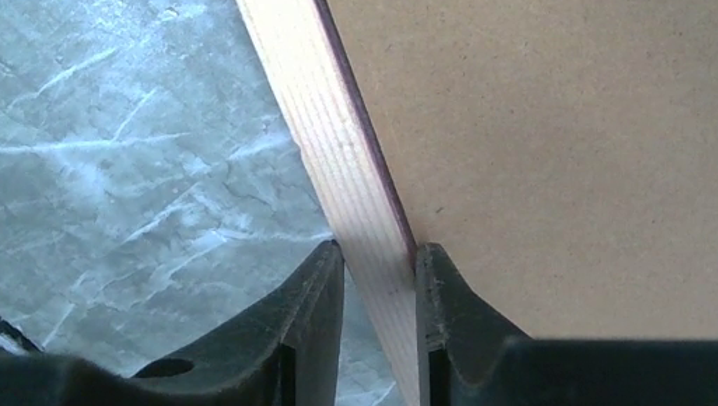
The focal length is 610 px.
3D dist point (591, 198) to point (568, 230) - 10 millimeters
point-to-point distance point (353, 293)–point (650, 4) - 107 millimeters
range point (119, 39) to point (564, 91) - 107 millimeters
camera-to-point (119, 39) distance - 148 millimeters
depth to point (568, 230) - 157 millimeters
